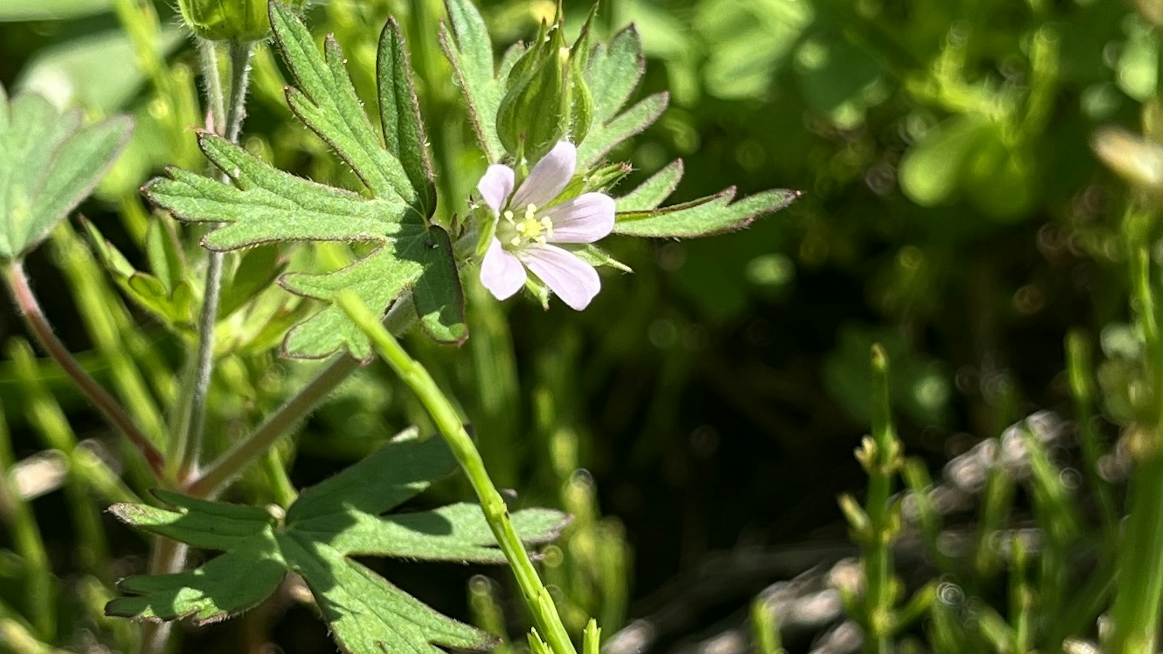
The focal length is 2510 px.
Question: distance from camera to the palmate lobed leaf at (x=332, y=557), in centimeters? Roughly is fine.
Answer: The distance between the lens and the palmate lobed leaf at (x=332, y=557) is 17 centimeters.

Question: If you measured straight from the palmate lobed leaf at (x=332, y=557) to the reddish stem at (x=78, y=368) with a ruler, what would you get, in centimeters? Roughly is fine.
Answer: The straight-line distance between the palmate lobed leaf at (x=332, y=557) and the reddish stem at (x=78, y=368) is 2 centimeters.

